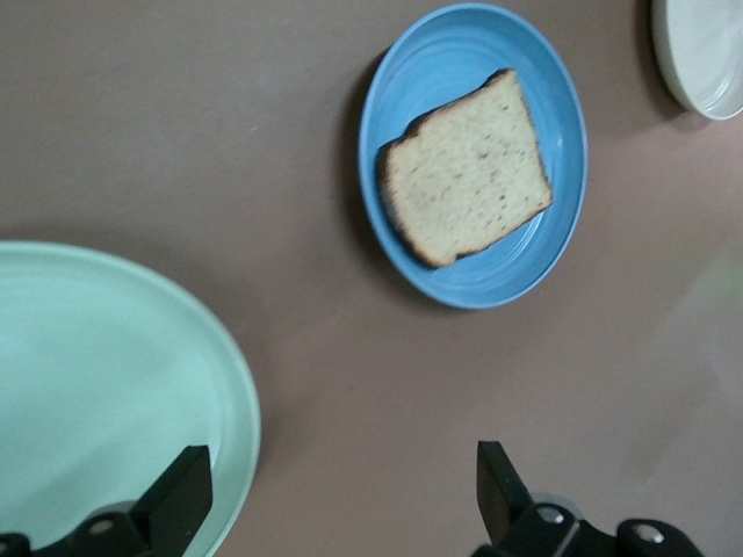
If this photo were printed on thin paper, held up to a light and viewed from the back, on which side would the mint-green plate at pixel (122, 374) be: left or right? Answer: right
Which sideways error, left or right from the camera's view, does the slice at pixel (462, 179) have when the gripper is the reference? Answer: right
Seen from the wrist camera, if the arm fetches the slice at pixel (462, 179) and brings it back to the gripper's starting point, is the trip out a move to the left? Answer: no
